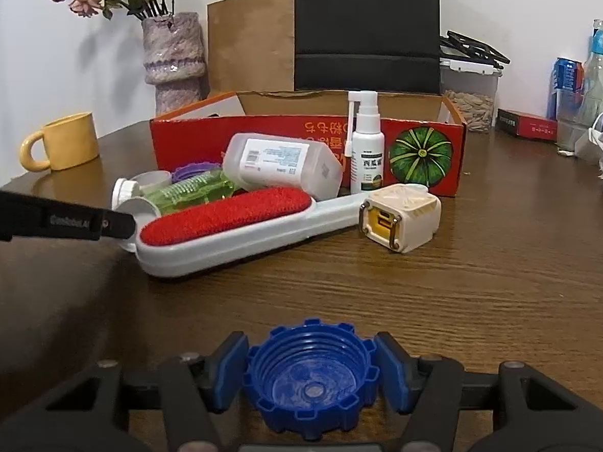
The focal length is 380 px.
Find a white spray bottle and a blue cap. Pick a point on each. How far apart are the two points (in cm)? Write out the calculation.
White spray bottle: at (365, 143), depth: about 30.4 cm
Blue cap: at (311, 378), depth: about 13.1 cm
Difference across the image: about 14.1 cm
Depth difference = 30.4 - 13.1 = 17.3 cm
Straight-line distance = sqrt(difference across the image^2 + depth difference^2) = sqrt(14.1^2 + 17.3^2) = 22.3 cm
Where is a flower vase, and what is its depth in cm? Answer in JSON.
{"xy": [172, 40], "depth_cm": 63.8}
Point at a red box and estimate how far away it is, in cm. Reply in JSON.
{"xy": [192, 145], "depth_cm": 37.0}
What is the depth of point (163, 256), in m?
0.22
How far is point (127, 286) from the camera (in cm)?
23.1
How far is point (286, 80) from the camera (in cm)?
66.0
